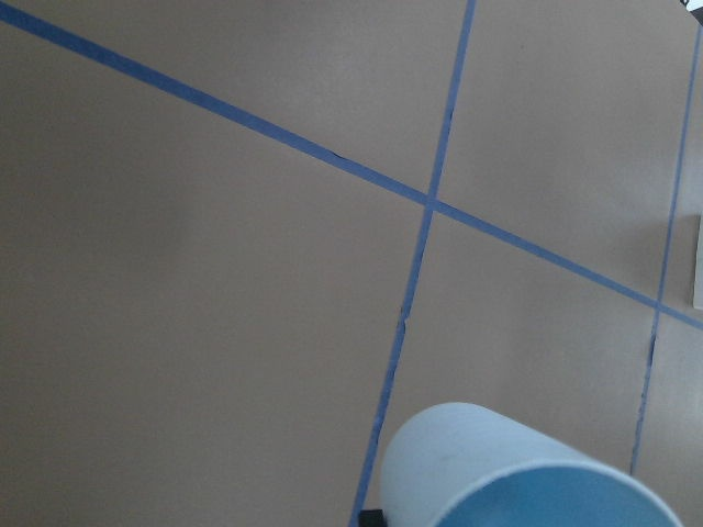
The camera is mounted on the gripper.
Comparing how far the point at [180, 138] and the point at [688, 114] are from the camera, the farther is the point at [688, 114].
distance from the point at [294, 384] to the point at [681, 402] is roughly 58 cm
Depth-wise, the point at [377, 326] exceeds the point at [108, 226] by 11 cm.
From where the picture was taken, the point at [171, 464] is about 32 cm away.
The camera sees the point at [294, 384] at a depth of 37 cm.
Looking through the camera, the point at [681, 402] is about 68 cm away.
